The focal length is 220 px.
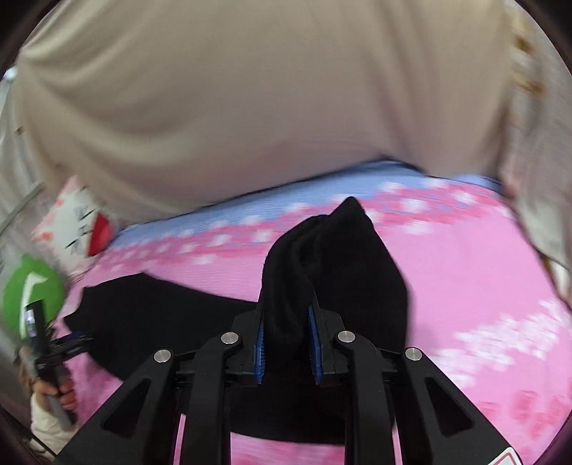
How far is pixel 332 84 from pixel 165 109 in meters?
0.294

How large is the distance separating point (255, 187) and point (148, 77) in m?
0.332

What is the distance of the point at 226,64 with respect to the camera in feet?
0.827

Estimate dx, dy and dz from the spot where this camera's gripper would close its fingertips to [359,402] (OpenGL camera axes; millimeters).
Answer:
(20, -10, 81)

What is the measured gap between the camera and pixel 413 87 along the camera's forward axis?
233 mm

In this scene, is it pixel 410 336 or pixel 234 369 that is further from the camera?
pixel 410 336

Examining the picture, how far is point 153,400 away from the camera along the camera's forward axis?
0.144 ft

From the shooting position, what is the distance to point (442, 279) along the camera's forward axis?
0.234 m

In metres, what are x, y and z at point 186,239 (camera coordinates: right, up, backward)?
(-0.250, 0.001, -0.512)

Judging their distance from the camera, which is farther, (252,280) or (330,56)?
(252,280)

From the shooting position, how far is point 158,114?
31.7cm

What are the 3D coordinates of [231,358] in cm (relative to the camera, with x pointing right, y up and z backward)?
(-2.0, -4.3, -7.1)

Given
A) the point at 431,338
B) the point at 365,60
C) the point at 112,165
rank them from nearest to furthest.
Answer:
1. the point at 431,338
2. the point at 365,60
3. the point at 112,165

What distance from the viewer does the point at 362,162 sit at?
397 mm

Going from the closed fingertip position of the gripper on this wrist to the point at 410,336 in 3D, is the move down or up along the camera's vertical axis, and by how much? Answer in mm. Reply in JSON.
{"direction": "down", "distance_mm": 69}

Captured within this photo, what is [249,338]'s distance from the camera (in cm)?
8.1

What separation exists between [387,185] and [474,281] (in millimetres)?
260

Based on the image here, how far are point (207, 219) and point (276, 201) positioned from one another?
196mm

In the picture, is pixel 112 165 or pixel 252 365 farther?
pixel 112 165

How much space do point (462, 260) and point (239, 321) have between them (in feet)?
1.003

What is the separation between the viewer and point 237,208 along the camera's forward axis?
0.536 meters

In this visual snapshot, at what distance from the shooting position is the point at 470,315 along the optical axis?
0.596 ft

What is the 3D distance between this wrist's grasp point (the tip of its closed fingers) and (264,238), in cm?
29.6

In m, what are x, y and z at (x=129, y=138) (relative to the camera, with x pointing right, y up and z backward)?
(-0.346, 0.222, -0.358)

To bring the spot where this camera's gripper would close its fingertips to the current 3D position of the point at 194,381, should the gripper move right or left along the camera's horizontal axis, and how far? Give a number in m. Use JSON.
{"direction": "left", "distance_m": 0.030}

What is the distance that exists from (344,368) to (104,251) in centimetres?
97.3

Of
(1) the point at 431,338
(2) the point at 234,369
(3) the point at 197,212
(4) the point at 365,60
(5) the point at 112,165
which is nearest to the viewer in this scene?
(2) the point at 234,369
